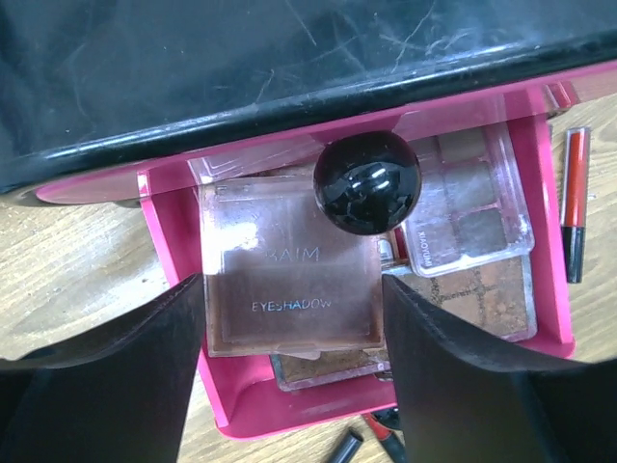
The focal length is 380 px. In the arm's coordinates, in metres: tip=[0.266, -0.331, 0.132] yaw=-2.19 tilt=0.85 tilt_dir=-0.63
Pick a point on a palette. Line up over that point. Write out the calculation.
Palette: pixel (294, 282)
Spot straight below the gripper: (295, 283)
Error right in the picture ≈ 0.000 m
Error up in the picture ≈ 0.000 m
Picture right, in the arm's axes = (cos(yaw), sin(yaw)) = (cos(-2.19), sin(-2.19)) = (-0.580, -0.814)
Picture up, in the arm's axes = (-sin(yaw), cos(yaw)) = (0.814, -0.580)
Move = error right * picture right + error up * picture up = 0.000 * (-0.580, -0.814) + 0.000 * (0.814, -0.580) = (0.000, 0.000) m
Target = tip + move = (0.266, -0.331) + (0.000, 0.000) = (0.266, -0.331) m
Distance to move = sqrt(0.000^2 + 0.000^2) = 0.000 m
Already lined up (within 0.02 m)? 0.000 < 0.02, so yes
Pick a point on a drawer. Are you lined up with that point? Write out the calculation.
Drawer: pixel (252, 409)
Spot straight below the gripper: (295, 283)
Error right in the picture ≈ -0.023 m
Error up in the picture ≈ -0.068 m
Picture right, in the arm's axes = (cos(yaw), sin(yaw)) = (cos(-2.19), sin(-2.19)) = (-0.580, -0.814)
Picture up, in the arm's axes = (-sin(yaw), cos(yaw)) = (0.814, -0.580)
Move = error right * picture right + error up * picture up = -0.023 * (-0.580, -0.814) + (-0.068) * (0.814, -0.580) = (-0.042, 0.058) m
Target = tip + move = (0.266, -0.331) + (-0.042, 0.058) = (0.224, -0.273) m
Distance to move = sqrt((-0.042)^2 + 0.058^2) = 0.072 m
Lined up (within 0.02 m)? 0.072 >= 0.02, so no
